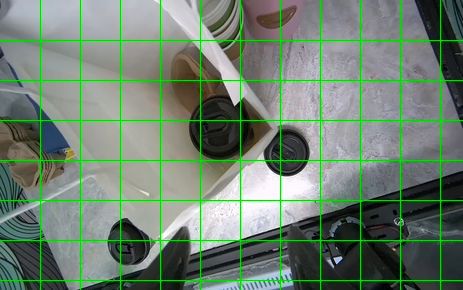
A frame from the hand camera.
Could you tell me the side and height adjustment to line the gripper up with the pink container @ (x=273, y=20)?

5.5 cm to the right; 13.1 cm up

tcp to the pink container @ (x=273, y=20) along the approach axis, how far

around 23.2 cm

